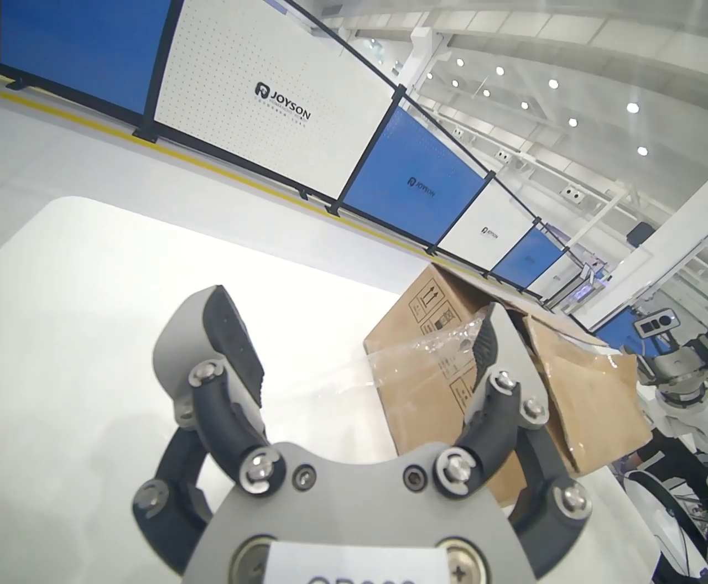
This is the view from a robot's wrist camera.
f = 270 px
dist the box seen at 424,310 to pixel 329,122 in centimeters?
219 centimetres
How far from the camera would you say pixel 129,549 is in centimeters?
14 centimetres
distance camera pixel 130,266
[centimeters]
28 centimetres
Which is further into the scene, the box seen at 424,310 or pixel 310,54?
pixel 310,54
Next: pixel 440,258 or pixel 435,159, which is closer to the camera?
pixel 435,159
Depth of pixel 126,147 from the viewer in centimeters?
147 centimetres
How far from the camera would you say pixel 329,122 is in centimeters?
202 centimetres
